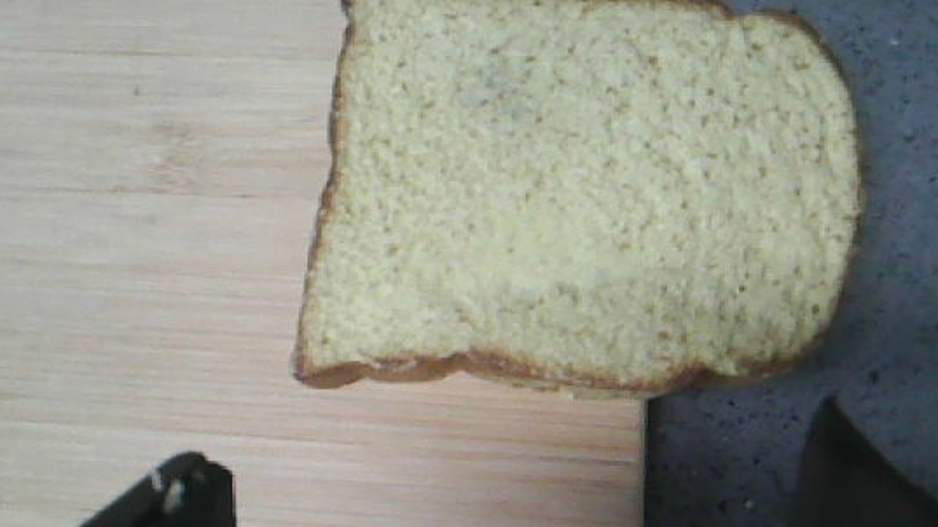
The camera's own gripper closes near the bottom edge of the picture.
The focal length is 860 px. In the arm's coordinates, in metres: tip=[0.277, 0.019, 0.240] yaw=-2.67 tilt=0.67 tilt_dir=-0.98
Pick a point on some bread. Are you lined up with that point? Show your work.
Bread: pixel (593, 189)
Going straight down, the gripper lands at: (554, 524)
Error right in the image ≈ 0.015 m
Error up in the image ≈ 0.084 m
Image right, in the arm's axes = (cos(yaw), sin(yaw)) = (cos(-2.67), sin(-2.67)) = (-0.891, -0.454)
Image up, in the arm's axes = (-sin(yaw), cos(yaw)) = (0.454, -0.891)
Move = error right · image right + error up · image up = 0.015 · (-0.891, -0.454) + 0.084 · (0.454, -0.891) = (0.025, -0.082) m
New position = tip + move = (0.277, 0.019) + (0.025, -0.082) = (0.302, -0.063) m
Distance to move = √(0.025² + (-0.082)²) = 0.086 m
Lined up (within 0.02 m)? 0.086 ≥ 0.02, so no
